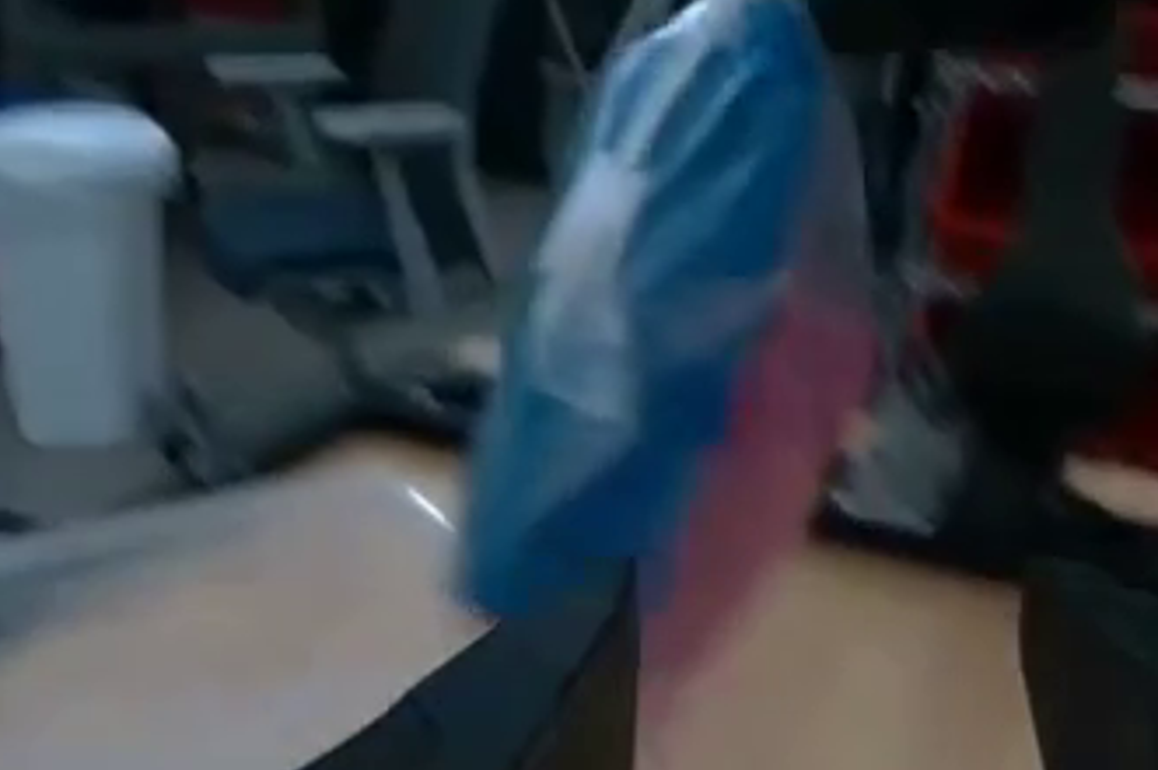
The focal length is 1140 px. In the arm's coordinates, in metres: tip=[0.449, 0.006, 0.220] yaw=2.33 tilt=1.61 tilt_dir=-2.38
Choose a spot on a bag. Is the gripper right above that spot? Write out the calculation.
Bag: pixel (652, 299)
Spot straight below the gripper: below the image
Offset right in the image ~ -0.025 m
Offset up in the image ~ 0.084 m
Image right, in the arm's axes = (cos(yaw), sin(yaw)) = (cos(2.33), sin(2.33)) = (-0.688, 0.725)
Image up, in the arm's axes = (-sin(yaw), cos(yaw)) = (-0.725, -0.688)
Move = offset right * image right + offset up * image up = -0.025 * (-0.688, 0.725) + 0.084 * (-0.725, -0.688) = (-0.044, -0.076) m
Target = tip + move = (0.449, 0.006) + (-0.044, -0.076) = (0.405, -0.070) m
Length of the move = sqrt((-0.044)**2 + (-0.076)**2) = 0.088 m
Lined up (within 0.02 m)? 0.088 >= 0.02, so no
